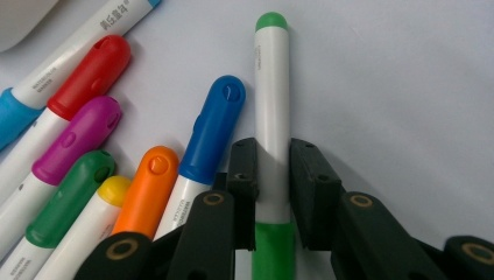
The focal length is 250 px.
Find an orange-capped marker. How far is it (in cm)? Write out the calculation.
Pixel: (153, 182)
Edges: (129, 187), (167, 202)
Apparent size = √((167 − 129)² + (202 − 187)²) = 41 px
Actual size ≈ 1.8 cm
Distance from the camera = focal length × actual size ÷ apparent size = 250 × 1.8 ÷ 41 = 11.0 cm
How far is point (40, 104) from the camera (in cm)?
12.9
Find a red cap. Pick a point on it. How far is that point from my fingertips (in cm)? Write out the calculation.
Where the fingertips would meet: at (266, 154), depth ≈ 11.2 cm
Red cap: at (100, 68), depth ≈ 12.2 cm
Ahead = object depth − fingertip depth = 12.2 − 11.2 = 1.0 cm
Right of the fingertips ≈ -7.9 cm
Down from the fingertips ≈ -4.1 cm
Total distance = √(ahead² + right² + down²) = √(1.0² + (-7.9)² + (-4.1)²) = 9.0 cm
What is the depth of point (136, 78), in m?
0.130
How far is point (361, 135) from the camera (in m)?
0.107
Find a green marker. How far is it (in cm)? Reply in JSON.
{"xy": [273, 256], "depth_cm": 8.2}
